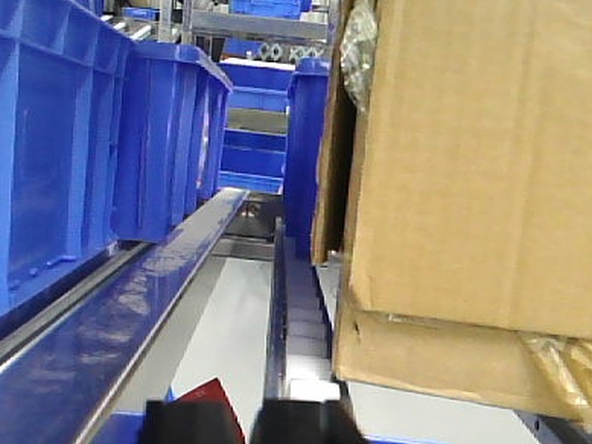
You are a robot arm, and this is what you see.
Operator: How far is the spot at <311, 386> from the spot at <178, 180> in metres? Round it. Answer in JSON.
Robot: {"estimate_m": 0.40}
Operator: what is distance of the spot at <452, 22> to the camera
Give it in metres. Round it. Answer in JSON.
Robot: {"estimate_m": 0.31}
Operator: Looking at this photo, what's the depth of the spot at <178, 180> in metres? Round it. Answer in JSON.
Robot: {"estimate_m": 0.70}
